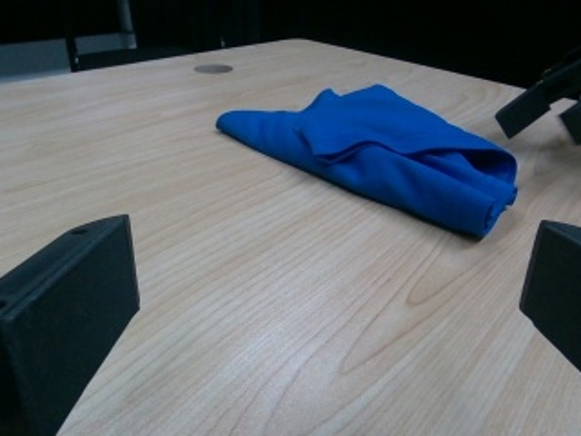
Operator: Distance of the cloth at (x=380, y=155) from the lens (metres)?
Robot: About 0.249 m.
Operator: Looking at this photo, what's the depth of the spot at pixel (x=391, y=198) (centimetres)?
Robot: About 24.0 cm.
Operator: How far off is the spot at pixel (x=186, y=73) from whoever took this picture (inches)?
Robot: About 19.2 in.
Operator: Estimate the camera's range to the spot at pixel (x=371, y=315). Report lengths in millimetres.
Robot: About 172 mm.
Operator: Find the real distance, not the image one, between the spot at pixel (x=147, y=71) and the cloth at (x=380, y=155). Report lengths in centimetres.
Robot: About 36.1 cm.
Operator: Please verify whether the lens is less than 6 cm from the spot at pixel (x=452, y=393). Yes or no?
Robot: No.
